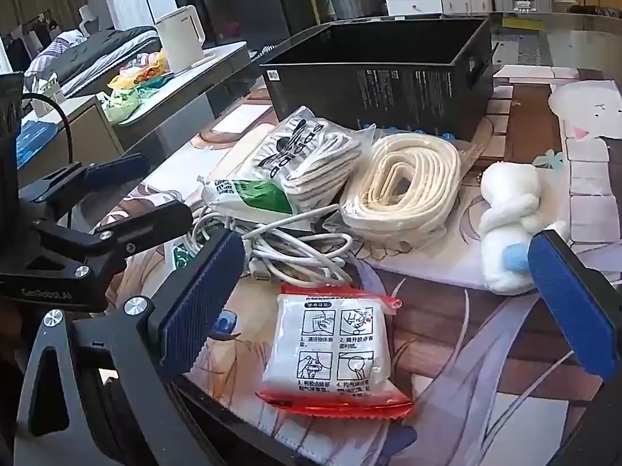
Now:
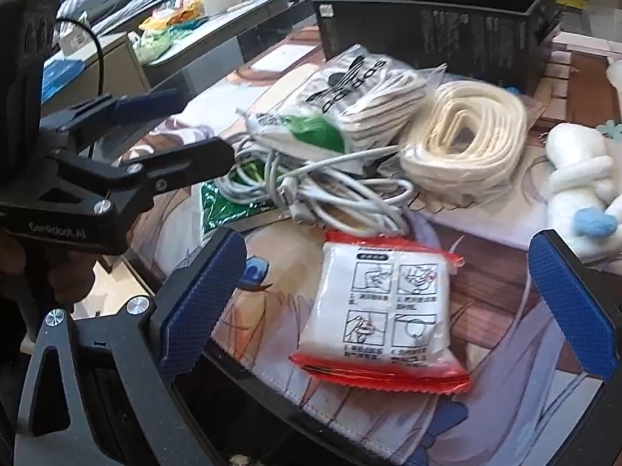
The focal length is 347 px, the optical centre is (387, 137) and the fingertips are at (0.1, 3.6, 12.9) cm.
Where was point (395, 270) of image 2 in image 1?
[337, 315]
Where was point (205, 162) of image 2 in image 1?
[166, 225]
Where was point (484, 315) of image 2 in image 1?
[426, 348]
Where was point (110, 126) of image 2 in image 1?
[84, 193]
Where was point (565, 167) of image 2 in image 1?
[496, 207]
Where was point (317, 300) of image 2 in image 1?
[274, 345]
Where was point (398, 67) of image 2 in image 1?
[333, 130]
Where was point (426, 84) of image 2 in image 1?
[361, 143]
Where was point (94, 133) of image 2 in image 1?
[70, 201]
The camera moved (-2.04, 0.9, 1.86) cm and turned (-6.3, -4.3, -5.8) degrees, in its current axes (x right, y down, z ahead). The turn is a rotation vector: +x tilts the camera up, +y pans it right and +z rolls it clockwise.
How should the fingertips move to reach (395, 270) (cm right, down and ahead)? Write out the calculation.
In image 1: (337, 315)
Lens distortion: too large to triangulate
Depth ≈ 12.1 cm
Right of the camera ≈ 0.3 cm
Down from the camera ≈ 4.9 cm
Offset = (right, down, depth) - fingertips = (0.3, 4.9, 12.1) - (0.1, 3.6, 12.9) = (0.2, 1.3, -0.8) cm
Would closing now pinch that exact spot? maybe
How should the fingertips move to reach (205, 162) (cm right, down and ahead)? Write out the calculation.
In image 1: (166, 225)
Lens distortion: too large to triangulate
Depth ≈ 14.0 cm
Right of the camera ≈ -8.2 cm
Down from the camera ≈ 1.1 cm
Offset = (right, down, depth) - fingertips = (-8.2, 1.1, 14.0) - (0.1, 3.6, 12.9) = (-8.3, -2.5, 1.1) cm
Would closing now pinch that exact spot? no
